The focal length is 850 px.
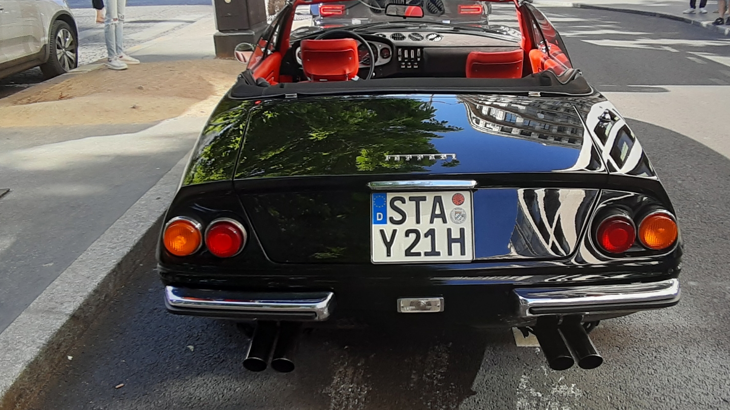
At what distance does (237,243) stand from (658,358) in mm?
1803

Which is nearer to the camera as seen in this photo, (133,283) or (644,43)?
(133,283)

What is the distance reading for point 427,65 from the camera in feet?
15.7

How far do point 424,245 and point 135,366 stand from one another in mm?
1463

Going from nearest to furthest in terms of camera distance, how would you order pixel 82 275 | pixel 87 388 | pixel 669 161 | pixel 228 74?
pixel 87 388
pixel 82 275
pixel 669 161
pixel 228 74

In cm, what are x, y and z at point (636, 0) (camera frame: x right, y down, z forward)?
(712, -539, 2214)

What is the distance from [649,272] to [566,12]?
17744 millimetres

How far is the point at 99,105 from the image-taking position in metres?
8.27

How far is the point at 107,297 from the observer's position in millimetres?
4052

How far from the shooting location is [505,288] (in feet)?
8.85

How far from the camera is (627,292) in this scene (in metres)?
2.75

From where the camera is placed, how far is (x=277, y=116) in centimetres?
330

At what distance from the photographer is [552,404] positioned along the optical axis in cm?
311

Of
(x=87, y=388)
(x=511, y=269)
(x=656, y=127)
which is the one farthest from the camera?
(x=656, y=127)

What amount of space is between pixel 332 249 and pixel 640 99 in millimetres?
6881

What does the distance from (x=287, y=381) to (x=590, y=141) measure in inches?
58.3

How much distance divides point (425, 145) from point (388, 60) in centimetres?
202

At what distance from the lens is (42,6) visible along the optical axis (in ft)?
33.5

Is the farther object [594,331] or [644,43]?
[644,43]

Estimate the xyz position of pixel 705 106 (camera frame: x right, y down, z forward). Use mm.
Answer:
(3416, -987, 8463)

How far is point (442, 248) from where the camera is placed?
8.82ft

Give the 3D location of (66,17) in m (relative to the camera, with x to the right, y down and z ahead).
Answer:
(-3.86, -2.44, 10.97)
